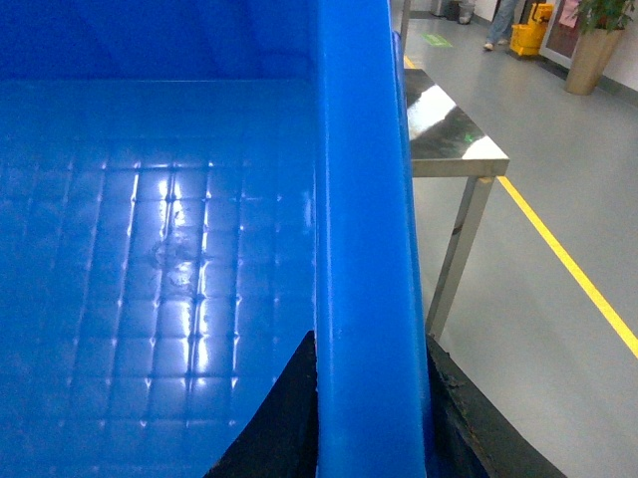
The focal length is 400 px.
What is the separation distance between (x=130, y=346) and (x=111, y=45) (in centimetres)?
18.5

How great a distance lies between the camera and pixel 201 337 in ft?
0.736

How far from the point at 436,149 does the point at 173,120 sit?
0.703 metres

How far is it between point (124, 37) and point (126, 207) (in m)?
0.104

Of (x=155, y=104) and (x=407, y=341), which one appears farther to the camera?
(x=155, y=104)

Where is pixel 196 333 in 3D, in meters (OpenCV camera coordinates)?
(-0.072, 0.048, 0.225)

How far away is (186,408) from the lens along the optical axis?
0.213 meters

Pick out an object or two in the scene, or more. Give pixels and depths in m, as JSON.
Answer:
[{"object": "steel table", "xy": [448, 133], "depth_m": 0.916}]

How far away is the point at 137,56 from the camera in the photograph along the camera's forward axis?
25.1 cm

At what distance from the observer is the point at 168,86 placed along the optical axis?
26.7cm

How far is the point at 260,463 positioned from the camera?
0.200 ft

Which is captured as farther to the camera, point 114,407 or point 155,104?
point 155,104

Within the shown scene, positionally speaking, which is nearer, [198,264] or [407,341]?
[407,341]

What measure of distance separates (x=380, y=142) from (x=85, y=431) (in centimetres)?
22.2

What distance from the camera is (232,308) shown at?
0.229m

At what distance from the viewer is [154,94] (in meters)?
0.265

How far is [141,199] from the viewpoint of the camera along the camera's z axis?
248 mm

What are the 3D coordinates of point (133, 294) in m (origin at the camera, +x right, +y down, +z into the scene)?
(-0.111, 0.027, 0.232)
